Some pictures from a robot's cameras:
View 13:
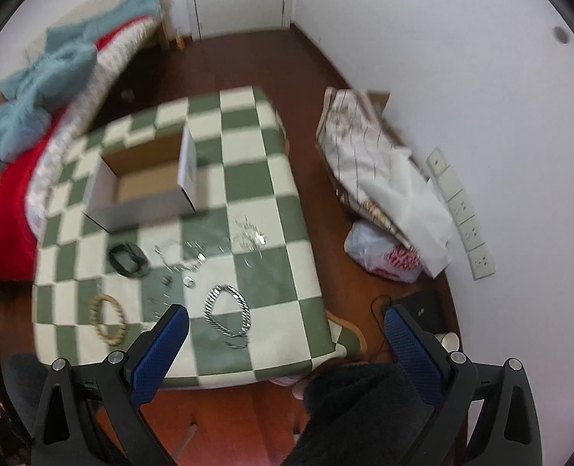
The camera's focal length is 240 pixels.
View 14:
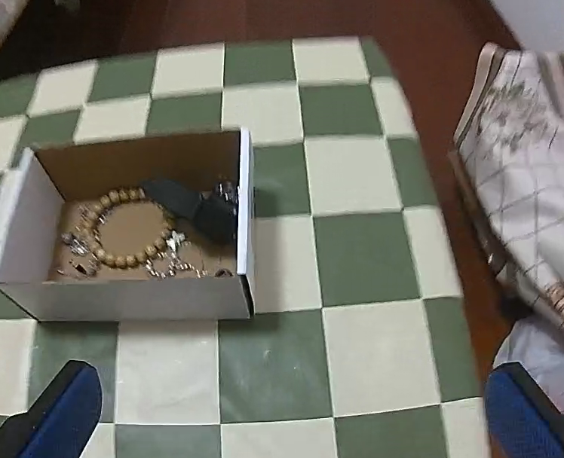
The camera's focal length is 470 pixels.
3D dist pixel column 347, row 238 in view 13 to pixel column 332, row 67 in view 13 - 115.8 cm
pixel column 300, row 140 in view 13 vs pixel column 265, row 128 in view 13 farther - Pixel column 300, row 140 in view 13
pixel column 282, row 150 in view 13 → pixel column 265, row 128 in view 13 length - 6.8 cm
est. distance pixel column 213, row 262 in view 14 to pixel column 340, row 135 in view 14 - 16.7 cm
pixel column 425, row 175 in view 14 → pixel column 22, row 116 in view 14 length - 43.3 cm
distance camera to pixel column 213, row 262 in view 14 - 35.5 cm
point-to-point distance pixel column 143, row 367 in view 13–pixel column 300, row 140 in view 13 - 106.4 cm
